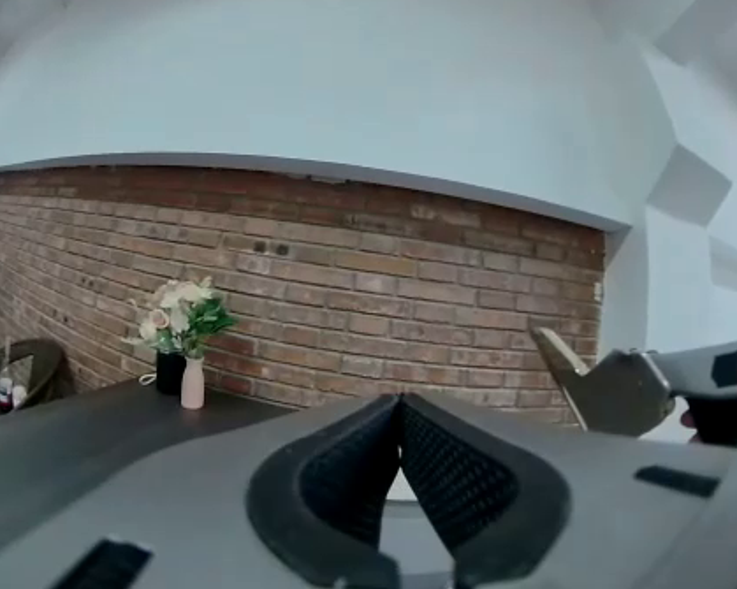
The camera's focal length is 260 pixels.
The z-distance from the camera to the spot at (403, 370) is 0.745 m.
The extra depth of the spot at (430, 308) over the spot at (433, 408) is 0.646 m.
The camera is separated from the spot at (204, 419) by 0.575 m.
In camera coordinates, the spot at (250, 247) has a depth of 0.764 m.
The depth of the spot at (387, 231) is 0.750 m.
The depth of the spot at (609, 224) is 0.620 m.
